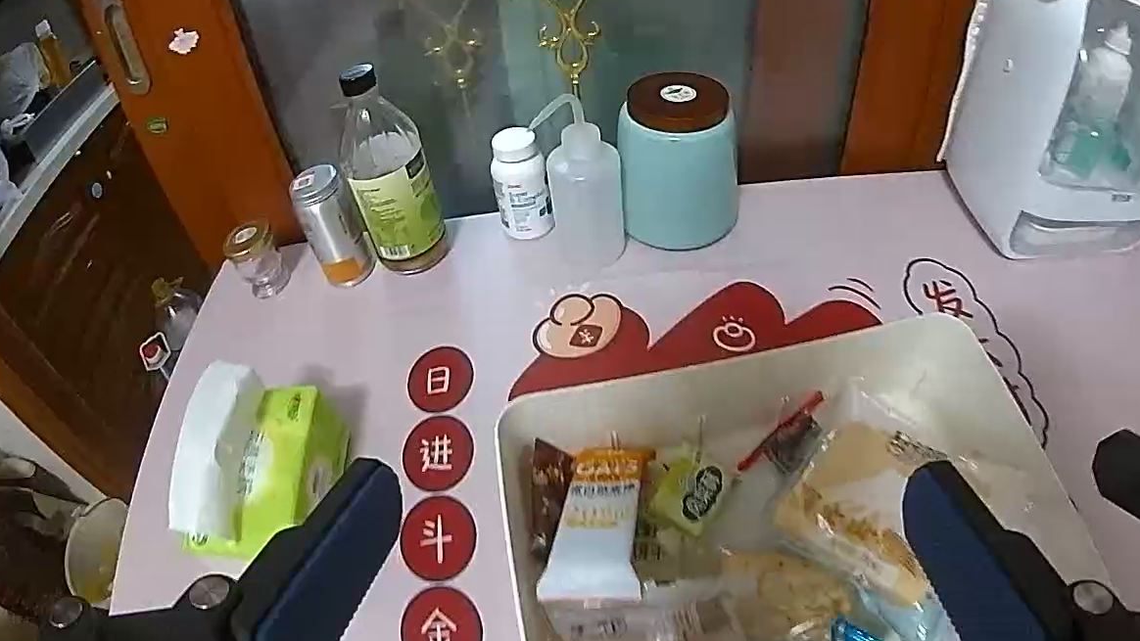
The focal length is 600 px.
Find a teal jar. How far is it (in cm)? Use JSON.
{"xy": [674, 124], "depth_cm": 46.7}
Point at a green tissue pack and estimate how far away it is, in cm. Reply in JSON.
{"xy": [298, 451], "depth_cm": 33.6}
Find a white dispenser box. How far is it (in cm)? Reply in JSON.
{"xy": [1087, 89], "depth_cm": 41.0}
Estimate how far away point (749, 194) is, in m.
0.609
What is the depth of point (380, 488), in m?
0.102
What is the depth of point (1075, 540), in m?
0.264
